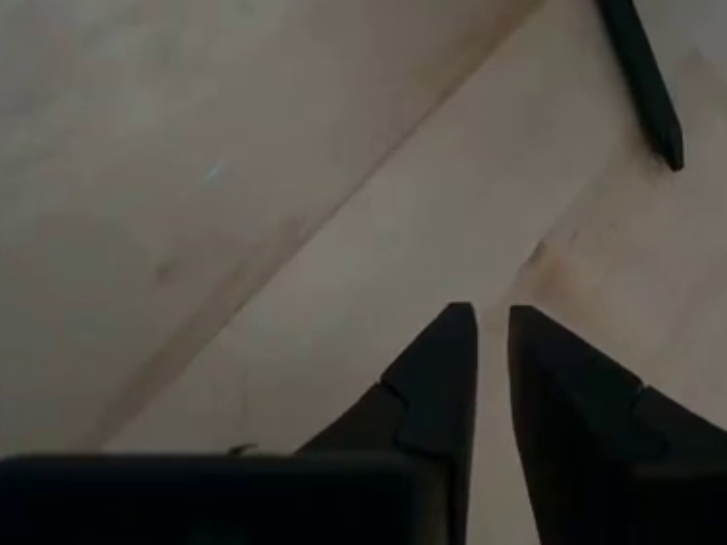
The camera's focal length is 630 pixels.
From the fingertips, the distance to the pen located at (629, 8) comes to 14 centimetres.
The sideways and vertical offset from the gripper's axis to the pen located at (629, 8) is 5 centimetres right and 5 centimetres up.
